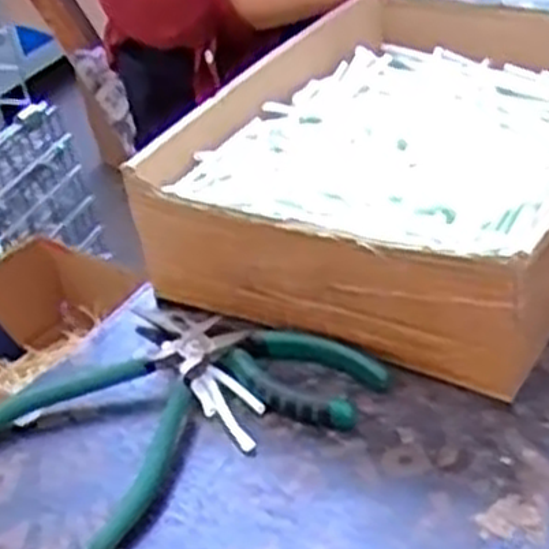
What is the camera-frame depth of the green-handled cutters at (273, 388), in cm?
55.1
